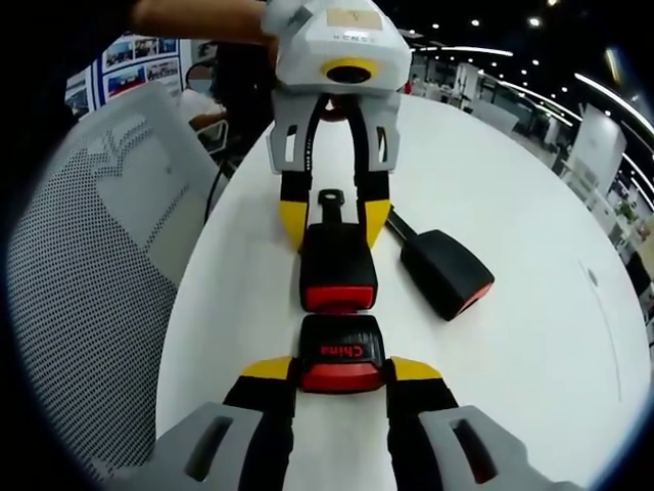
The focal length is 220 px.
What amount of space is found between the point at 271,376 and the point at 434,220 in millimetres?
232

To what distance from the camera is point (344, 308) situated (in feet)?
0.476

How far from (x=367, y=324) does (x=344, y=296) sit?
0.092 ft

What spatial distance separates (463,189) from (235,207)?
0.334 metres

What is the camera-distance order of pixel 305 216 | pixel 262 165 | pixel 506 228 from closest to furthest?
pixel 305 216 → pixel 506 228 → pixel 262 165

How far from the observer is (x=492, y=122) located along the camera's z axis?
101.9 centimetres

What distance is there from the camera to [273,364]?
9.0 cm

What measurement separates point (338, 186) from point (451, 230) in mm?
150

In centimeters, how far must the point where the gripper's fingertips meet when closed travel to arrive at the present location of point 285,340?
4.2

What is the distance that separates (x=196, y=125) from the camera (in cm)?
139.5

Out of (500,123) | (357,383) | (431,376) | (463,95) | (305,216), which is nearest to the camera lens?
(431,376)

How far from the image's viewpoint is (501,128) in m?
0.971

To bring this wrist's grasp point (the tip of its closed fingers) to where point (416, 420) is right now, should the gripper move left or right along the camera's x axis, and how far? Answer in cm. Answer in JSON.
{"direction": "right", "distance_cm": 2.4}

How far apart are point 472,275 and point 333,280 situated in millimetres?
108

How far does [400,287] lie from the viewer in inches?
6.86

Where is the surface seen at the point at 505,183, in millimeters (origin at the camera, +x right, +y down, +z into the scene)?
(365, -152, 341)

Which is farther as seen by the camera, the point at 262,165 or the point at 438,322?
the point at 262,165

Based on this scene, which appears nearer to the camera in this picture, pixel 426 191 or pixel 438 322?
pixel 438 322

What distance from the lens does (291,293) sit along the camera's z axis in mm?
168

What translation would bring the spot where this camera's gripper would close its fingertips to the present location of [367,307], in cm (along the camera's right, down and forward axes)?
(1.9, -2.5, 2.2)

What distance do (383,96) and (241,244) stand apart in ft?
0.601

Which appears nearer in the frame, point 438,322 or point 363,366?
point 363,366

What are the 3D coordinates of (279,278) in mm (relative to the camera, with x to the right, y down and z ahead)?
(-46, 20, 177)

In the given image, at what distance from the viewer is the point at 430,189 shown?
0.281 meters

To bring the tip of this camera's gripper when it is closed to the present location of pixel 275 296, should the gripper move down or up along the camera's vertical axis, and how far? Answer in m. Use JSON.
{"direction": "up", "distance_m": 0.029}

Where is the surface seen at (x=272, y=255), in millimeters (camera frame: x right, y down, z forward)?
(-57, 0, 193)

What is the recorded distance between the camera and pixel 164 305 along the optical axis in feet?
0.868
